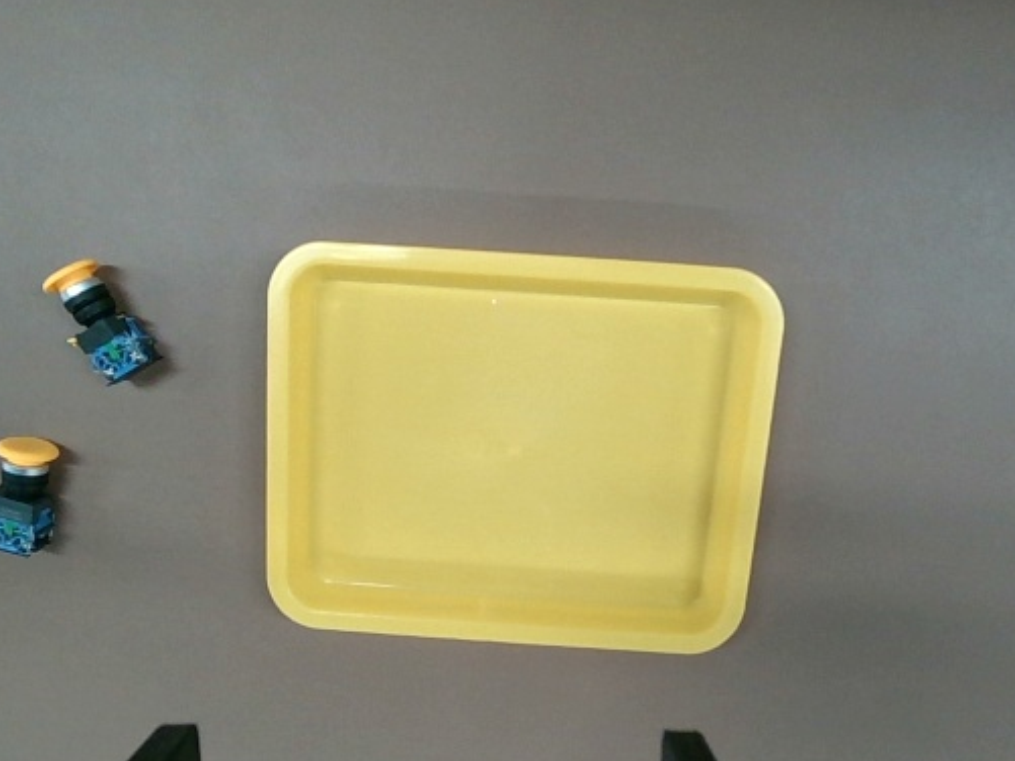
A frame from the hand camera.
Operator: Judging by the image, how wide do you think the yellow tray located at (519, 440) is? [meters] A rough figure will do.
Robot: 0.33 meters
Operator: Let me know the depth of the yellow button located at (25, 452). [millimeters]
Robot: 533 millimeters
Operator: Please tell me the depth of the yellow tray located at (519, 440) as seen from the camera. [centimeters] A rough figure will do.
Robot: 55 centimeters
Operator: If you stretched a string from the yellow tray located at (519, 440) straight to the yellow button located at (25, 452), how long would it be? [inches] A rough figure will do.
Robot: 13 inches
